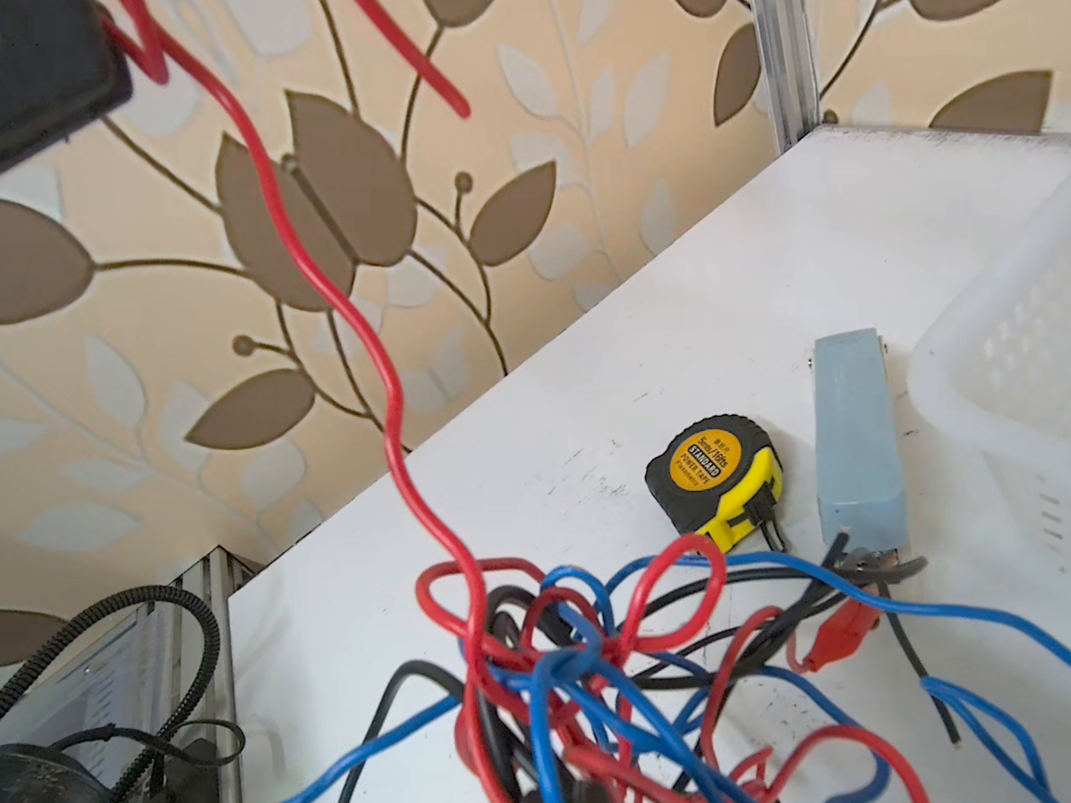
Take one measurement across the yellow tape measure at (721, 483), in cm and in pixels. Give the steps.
Actual size ≈ 7.1 cm
Opposite edges: (649, 487), (782, 480)
Size in the image = √((782 − 649)² + (487 − 480)²) = 133 px
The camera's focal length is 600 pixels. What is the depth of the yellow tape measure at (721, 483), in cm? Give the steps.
Depth = focal length × actual size ÷ size in the image = 600 × 7.1 ÷ 133 = 32.0 cm
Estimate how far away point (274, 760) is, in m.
0.381
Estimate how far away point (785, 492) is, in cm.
34.4
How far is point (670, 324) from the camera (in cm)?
49.9
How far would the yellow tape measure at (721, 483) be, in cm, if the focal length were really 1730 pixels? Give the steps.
Depth = focal length × actual size ÷ size in the image = 1730 × 7.1 ÷ 133 = 92.4 cm
